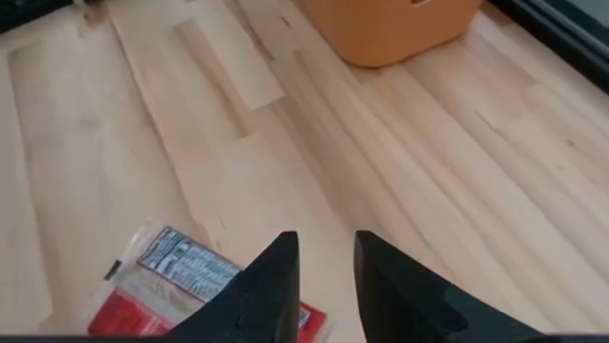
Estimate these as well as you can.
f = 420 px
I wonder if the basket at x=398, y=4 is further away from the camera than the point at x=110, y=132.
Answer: No
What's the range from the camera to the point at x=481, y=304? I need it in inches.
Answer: 2.7 inches
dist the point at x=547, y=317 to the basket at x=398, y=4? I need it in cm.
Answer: 26.9 centimetres
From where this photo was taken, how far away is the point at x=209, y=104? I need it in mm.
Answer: 440 millimetres
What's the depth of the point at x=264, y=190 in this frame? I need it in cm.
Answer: 38.0 centimetres
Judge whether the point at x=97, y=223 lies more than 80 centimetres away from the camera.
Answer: No
